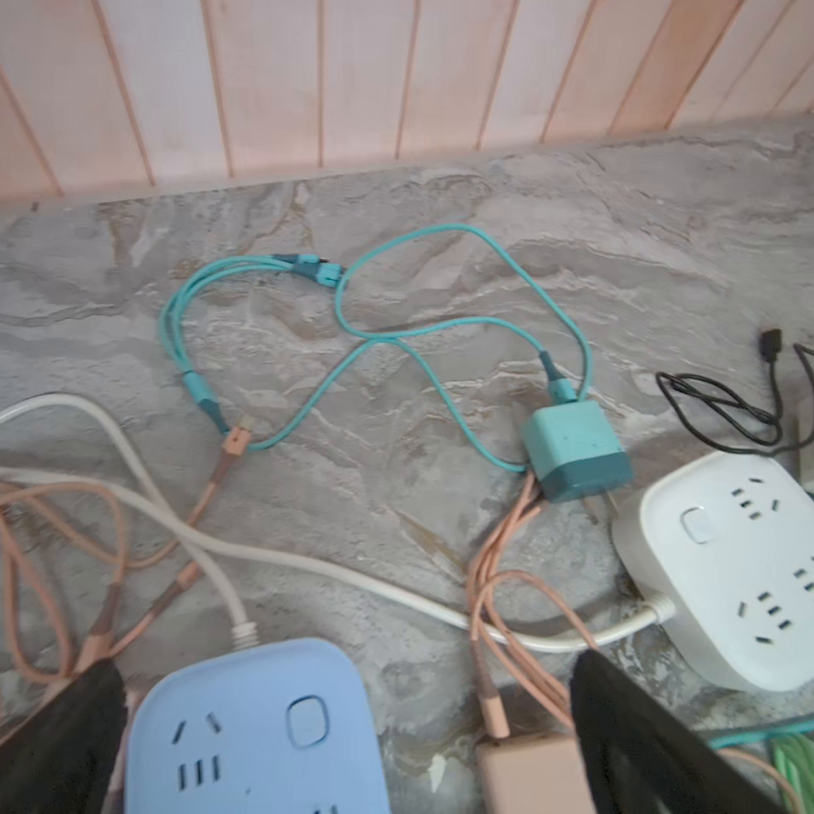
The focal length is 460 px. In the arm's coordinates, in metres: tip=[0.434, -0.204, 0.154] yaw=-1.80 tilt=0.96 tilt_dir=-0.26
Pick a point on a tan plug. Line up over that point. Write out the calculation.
Tan plug: at (533, 768)
Going straight down, the gripper lands at: (331, 680)
Error right in the picture: about 0.083 m
Error up in the picture: about -0.031 m
Picture right, in the arm's axes = (cos(yaw), sin(yaw)) = (cos(-1.80), sin(-1.80)) = (-0.227, -0.974)
Picture up, in the arm's axes = (-sin(yaw), cos(yaw)) = (0.974, -0.227)
Move = error right * picture right + error up * picture up = 0.083 * (-0.227, -0.974) + (-0.031) * (0.974, -0.227) = (-0.049, -0.074) m
New position = tip + move = (0.434, -0.204) + (-0.049, -0.074) = (0.385, -0.278) m
Length of the move = sqrt((-0.049)^2 + (-0.074)^2) = 0.089 m
Already lined up (within 0.02 m)? 0.089 >= 0.02, so no
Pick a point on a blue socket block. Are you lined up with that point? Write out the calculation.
Blue socket block: at (258, 734)
Going straight down, the gripper lands at: (331, 680)
Error right in the picture: about -0.029 m
Error up in the picture: about -0.018 m
Picture right, in the arm's axes = (cos(yaw), sin(yaw)) = (cos(-1.80), sin(-1.80)) = (-0.227, -0.974)
Picture up, in the arm's axes = (-sin(yaw), cos(yaw)) = (0.974, -0.227)
Move = error right * picture right + error up * picture up = -0.029 * (-0.227, -0.974) + (-0.018) * (0.974, -0.227) = (-0.011, 0.032) m
New position = tip + move = (0.434, -0.204) + (-0.011, 0.032) = (0.423, -0.172) m
Length of the move = sqrt((-0.011)^2 + 0.032^2) = 0.034 m
Lined up (within 0.02 m)? 0.034 >= 0.02, so no
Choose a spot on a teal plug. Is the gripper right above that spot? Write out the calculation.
Teal plug: at (577, 452)
Going straight down, the gripper lands at: (331, 680)
Error right in the picture: about 0.127 m
Error up in the picture: about 0.096 m
Picture right, in the arm's axes = (cos(yaw), sin(yaw)) = (cos(-1.80), sin(-1.80)) = (-0.227, -0.974)
Picture up, in the arm's axes = (-sin(yaw), cos(yaw)) = (0.974, -0.227)
Move = error right * picture right + error up * picture up = 0.127 * (-0.227, -0.974) + 0.096 * (0.974, -0.227) = (0.065, -0.145) m
New position = tip + move = (0.434, -0.204) + (0.065, -0.145) = (0.499, -0.349) m
Length of the move = sqrt(0.065^2 + (-0.145)^2) = 0.159 m
Lined up (within 0.02 m)? 0.159 >= 0.02, so no
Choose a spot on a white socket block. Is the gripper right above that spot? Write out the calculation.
White socket block: at (743, 564)
Going straight down, the gripper lands at: (331, 680)
Error right in the picture: about 0.201 m
Error up in the picture: about 0.044 m
Picture right, in the arm's axes = (cos(yaw), sin(yaw)) = (cos(-1.80), sin(-1.80)) = (-0.227, -0.974)
Picture up, in the arm's axes = (-sin(yaw), cos(yaw)) = (0.974, -0.227)
Move = error right * picture right + error up * picture up = 0.201 * (-0.227, -0.974) + 0.044 * (0.974, -0.227) = (-0.003, -0.206) m
New position = tip + move = (0.434, -0.204) + (-0.003, -0.206) = (0.431, -0.410) m
Length of the move = sqrt((-0.003)^2 + (-0.206)^2) = 0.206 m
Lined up (within 0.02 m)? 0.206 >= 0.02, so no
